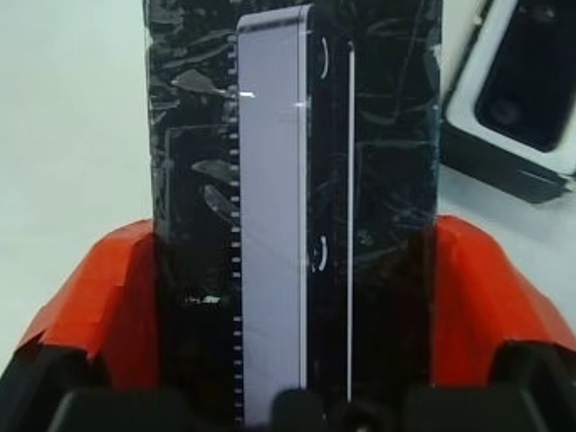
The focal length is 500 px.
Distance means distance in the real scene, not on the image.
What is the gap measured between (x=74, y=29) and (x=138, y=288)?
5.11 inches

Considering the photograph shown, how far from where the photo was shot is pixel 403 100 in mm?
106

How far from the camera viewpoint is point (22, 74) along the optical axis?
0.186 metres

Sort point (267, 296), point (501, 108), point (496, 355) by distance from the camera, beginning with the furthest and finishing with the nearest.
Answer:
1. point (501, 108)
2. point (267, 296)
3. point (496, 355)

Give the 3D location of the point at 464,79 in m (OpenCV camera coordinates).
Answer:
(0.056, -0.043, 0.166)

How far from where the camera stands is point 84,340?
0.079 meters

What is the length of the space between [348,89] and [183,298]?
0.055 meters

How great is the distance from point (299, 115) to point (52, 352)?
0.064 metres

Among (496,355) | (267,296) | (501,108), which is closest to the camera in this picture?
(496,355)

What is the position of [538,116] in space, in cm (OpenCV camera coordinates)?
(7.9, -3.1, 16.4)

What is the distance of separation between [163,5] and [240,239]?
4.9 centimetres

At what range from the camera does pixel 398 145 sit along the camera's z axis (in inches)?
4.17

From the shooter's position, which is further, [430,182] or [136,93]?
[136,93]

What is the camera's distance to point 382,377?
10.4 cm

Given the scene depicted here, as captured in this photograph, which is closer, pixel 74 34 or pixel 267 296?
pixel 267 296

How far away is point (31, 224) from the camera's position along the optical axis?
171 millimetres

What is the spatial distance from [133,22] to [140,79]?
0.88 inches

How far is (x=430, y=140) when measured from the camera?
0.106 metres

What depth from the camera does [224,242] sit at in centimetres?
10.7

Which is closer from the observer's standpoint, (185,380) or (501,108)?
(185,380)

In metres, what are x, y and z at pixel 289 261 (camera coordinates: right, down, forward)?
(0.000, 0.009, 0.105)

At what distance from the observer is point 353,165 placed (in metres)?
0.106

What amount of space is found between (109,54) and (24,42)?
3.1 centimetres
